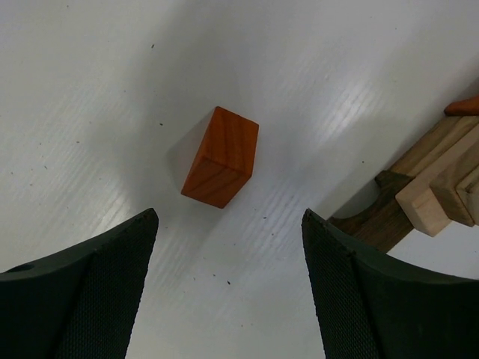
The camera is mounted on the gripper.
1. How far do I need to slide sideways to line up with the reddish-brown block seen at x=221, y=167?
left 0.004 meters
2. Along the direction of approach, how far does the reddish-brown block seen at x=221, y=167 lie ahead of the tips?
0.024 meters
